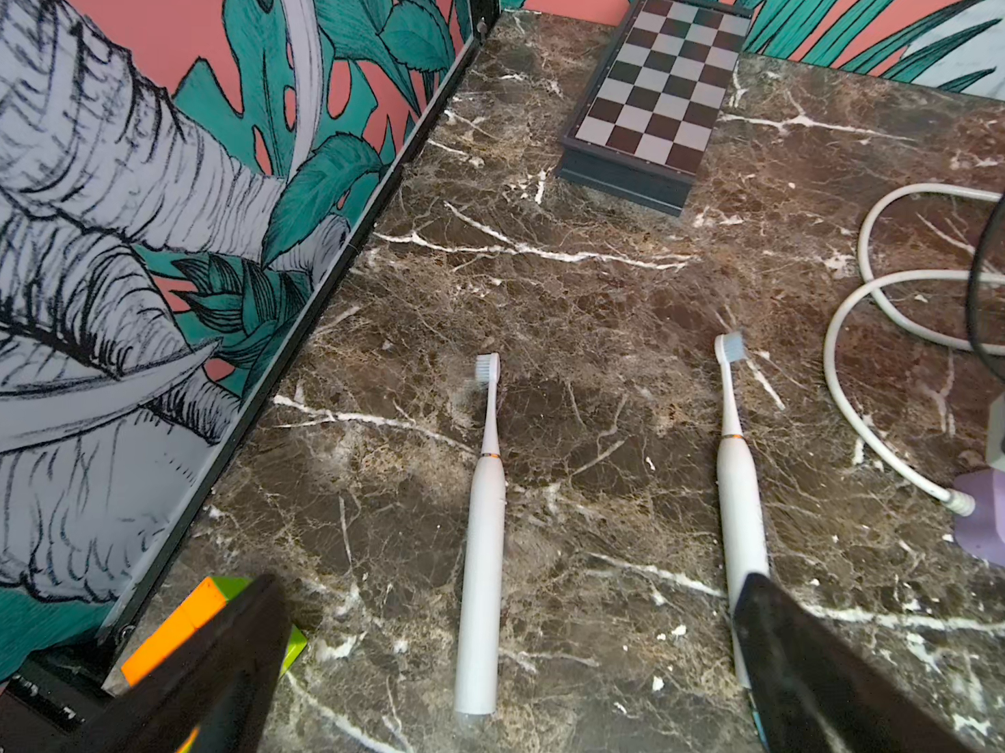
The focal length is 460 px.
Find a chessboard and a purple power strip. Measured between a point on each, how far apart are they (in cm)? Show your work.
Chessboard: at (635, 139), depth ≈ 41.4 cm
Purple power strip: at (995, 532), depth ≈ 27.3 cm
Gap across the image ≈ 32.6 cm
Depth gap = 41.4 - 27.3 = 14.1 cm
Straight-line distance = sqrt(gap across the image^2 + depth gap^2) = sqrt(32.6^2 + 14.1^2) = 35.5 cm
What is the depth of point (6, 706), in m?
0.287
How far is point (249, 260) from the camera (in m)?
0.370
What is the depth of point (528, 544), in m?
0.310
